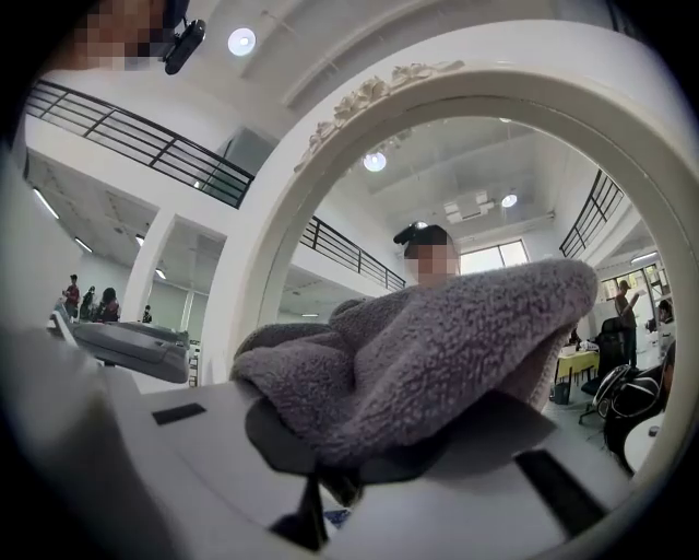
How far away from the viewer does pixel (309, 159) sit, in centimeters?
24.4 centimeters
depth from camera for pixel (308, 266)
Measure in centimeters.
301.9 centimeters
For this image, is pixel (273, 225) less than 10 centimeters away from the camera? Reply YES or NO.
NO
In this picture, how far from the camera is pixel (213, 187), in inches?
78.6 inches
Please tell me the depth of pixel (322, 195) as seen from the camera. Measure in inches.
11.4 inches
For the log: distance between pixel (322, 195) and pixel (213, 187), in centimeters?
306.1 centimeters
